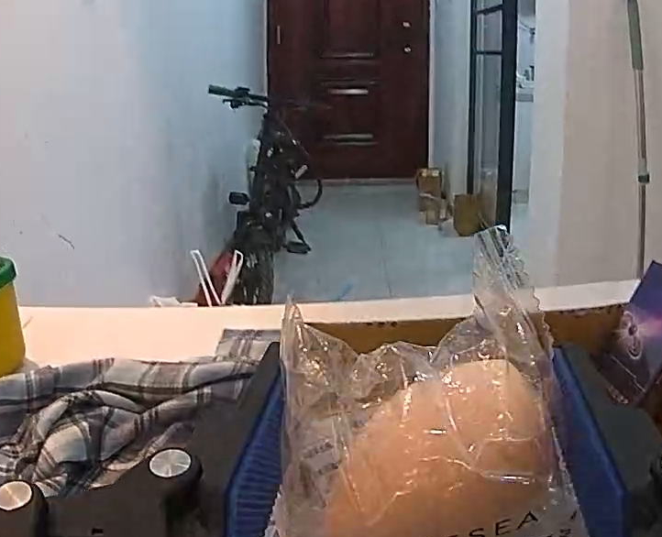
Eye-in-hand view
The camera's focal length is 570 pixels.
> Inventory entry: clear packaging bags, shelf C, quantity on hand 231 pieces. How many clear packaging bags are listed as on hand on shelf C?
231 pieces
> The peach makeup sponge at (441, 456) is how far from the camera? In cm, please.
roughly 10.5 centimeters
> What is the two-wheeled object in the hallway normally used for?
Riding from place to place
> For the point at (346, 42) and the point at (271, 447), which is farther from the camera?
the point at (346, 42)
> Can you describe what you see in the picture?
A peach-colored item in clear plastic packaging sits between blue-lined gripper jaws above a table with a plaid cloth, with a bike, small cardboard boxes and a dark red-brown door in the background.
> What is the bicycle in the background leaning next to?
A white wall
